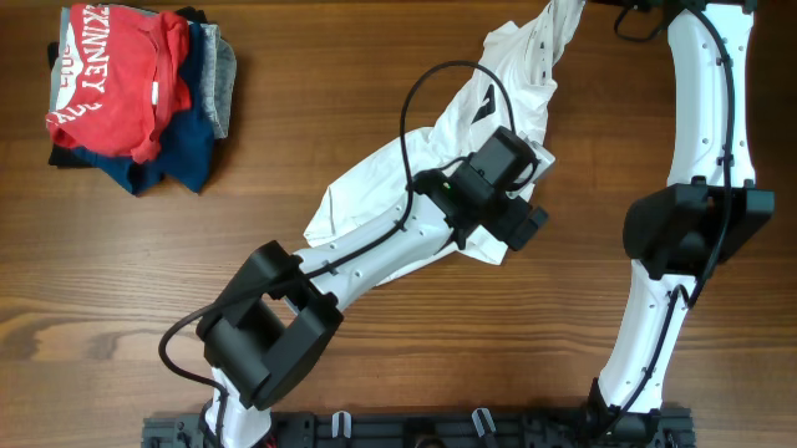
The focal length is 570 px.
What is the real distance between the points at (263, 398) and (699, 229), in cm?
44.6
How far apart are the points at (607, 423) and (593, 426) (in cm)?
2.5
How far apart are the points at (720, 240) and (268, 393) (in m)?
0.444
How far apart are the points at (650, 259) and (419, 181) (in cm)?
25.1
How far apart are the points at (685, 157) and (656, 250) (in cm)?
9.7
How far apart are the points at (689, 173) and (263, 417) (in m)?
0.513
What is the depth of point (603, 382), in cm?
69.7
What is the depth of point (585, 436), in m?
0.717
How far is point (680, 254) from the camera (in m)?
0.575
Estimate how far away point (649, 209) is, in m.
0.567
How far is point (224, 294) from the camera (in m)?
0.473
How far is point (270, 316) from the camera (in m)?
0.504
